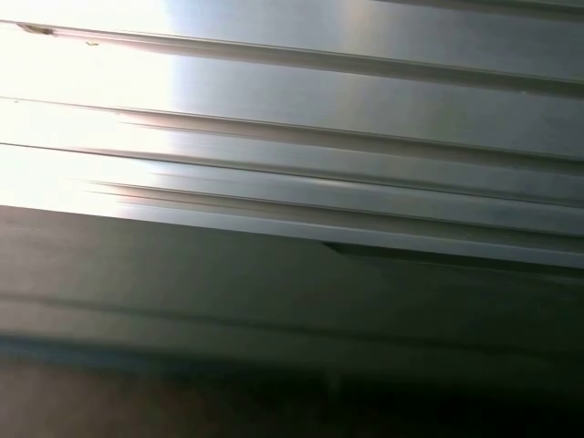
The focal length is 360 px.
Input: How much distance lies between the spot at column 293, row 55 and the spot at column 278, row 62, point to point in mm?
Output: 9 millimeters
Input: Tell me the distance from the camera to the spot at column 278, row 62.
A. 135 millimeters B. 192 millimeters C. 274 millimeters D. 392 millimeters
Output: B
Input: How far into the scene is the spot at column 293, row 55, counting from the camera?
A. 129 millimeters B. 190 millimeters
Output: B
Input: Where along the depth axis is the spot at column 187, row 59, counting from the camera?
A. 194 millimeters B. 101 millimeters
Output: A
